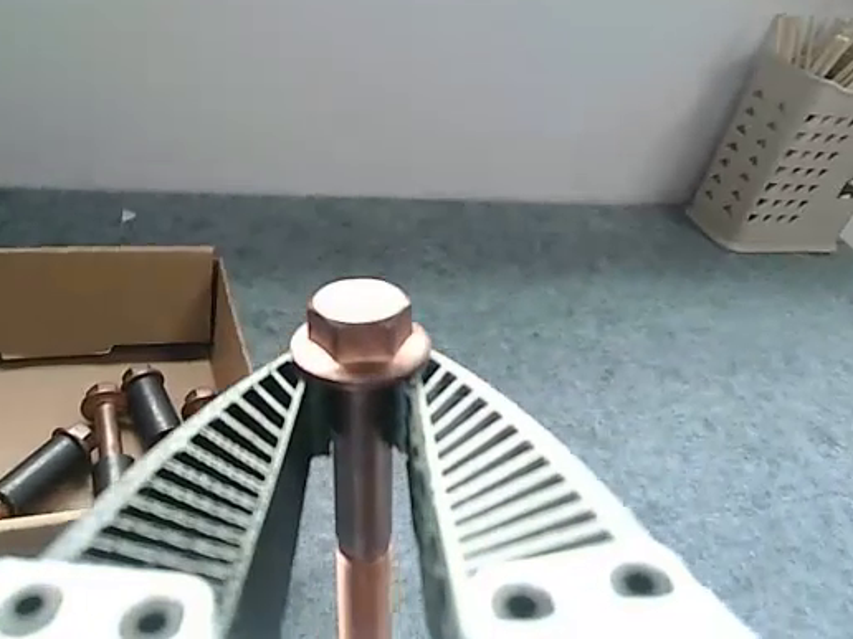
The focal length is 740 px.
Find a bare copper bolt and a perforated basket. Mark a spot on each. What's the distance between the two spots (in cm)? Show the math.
Bare copper bolt: at (361, 342), depth: about 11.5 cm
Perforated basket: at (805, 147), depth: about 60.6 cm
Offset in the image plane: about 35.6 cm
Depth offset = 60.6 - 11.5 = 49.1 cm
Total distance = sqrt(offset in the image plane^2 + depth offset^2) = sqrt(35.6^2 + 49.1^2) = 60.6 cm
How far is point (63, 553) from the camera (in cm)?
8.1
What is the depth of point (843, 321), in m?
0.59
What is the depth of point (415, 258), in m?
0.52
